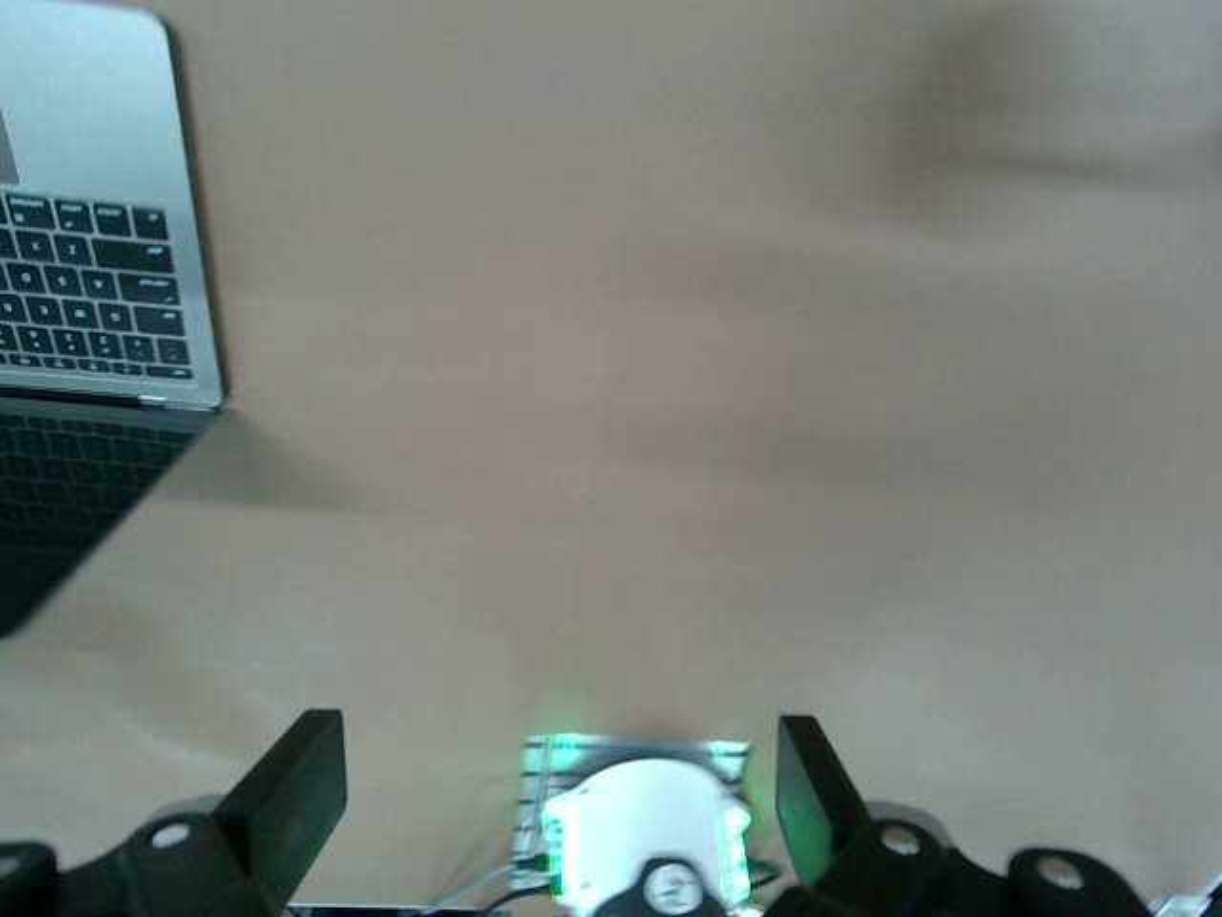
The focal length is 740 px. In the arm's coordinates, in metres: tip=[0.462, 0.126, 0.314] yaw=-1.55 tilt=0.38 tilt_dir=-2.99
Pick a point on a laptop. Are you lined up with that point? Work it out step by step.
Laptop: pixel (107, 339)
Where the gripper would land: (564, 310)
Gap right in the picture ≈ -0.268 m
Gap up in the picture ≈ -0.008 m
Picture right, in the arm's axes = (cos(yaw), sin(yaw)) = (cos(-1.55), sin(-1.55)) = (0.021, -1.000)
Picture up, in the arm's axes = (-sin(yaw), cos(yaw)) = (1.000, 0.021)
Move = gap right × picture right + gap up × picture up = -0.268 × (0.021, -1.000) + (-0.008) × (1.000, 0.021) = (-0.014, 0.268) m
Goal = tip + move = (0.462, 0.126) + (-0.014, 0.268) = (0.448, 0.394) m
Distance to move = √((-0.014)² + 0.268²) = 0.268 m
Lined up (within 0.02 m)? 0.268 ≥ 0.02, so no
